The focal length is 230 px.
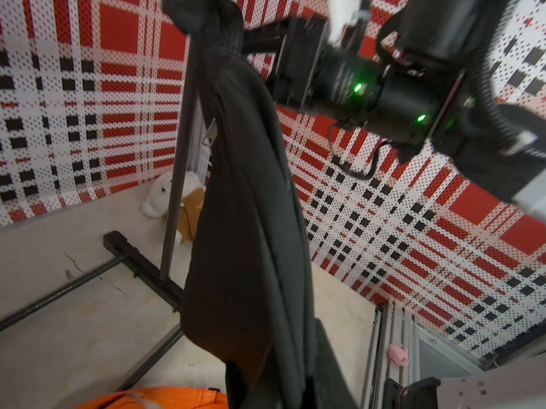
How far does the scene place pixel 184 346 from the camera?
1.349ft

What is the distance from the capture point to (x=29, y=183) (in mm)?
508

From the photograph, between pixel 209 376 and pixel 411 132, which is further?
pixel 209 376

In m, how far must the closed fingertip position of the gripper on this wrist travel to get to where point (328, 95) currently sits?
0.171

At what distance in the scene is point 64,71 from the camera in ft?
1.464

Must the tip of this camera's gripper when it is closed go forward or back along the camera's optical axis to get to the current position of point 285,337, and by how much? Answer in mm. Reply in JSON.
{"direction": "back", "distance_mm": 30}

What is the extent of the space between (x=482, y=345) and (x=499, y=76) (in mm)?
605

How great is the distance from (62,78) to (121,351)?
0.448m

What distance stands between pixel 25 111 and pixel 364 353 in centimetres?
77.8

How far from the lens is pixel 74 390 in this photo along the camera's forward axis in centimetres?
34.0

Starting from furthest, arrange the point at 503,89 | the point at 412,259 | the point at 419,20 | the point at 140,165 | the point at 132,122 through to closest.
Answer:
the point at 140,165
the point at 132,122
the point at 412,259
the point at 503,89
the point at 419,20

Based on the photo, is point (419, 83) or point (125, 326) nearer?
point (419, 83)

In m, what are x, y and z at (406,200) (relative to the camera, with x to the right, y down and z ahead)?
(0.318, -0.009, 0.512)

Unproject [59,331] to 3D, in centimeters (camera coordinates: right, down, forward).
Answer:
(-31.6, 17.8, 38.4)

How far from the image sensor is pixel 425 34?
15.7cm

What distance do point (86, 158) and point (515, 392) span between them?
32.06 inches

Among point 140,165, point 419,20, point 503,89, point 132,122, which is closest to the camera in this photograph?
point 419,20

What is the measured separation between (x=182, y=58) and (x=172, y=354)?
0.608m

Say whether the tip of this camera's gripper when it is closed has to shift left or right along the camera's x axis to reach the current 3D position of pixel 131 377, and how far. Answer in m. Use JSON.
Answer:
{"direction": "left", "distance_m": 0.211}

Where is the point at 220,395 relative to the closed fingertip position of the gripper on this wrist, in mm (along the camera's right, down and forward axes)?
(-83, 208, 249)

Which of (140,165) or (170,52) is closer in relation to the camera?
(170,52)

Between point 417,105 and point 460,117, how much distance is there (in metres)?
0.031

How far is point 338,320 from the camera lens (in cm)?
53.5

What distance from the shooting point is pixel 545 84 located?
1.102ft

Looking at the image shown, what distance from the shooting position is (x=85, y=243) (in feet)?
1.643

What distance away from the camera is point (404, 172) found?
49.3 cm

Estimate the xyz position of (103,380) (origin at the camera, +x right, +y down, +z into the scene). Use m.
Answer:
(-0.235, 0.232, 0.355)
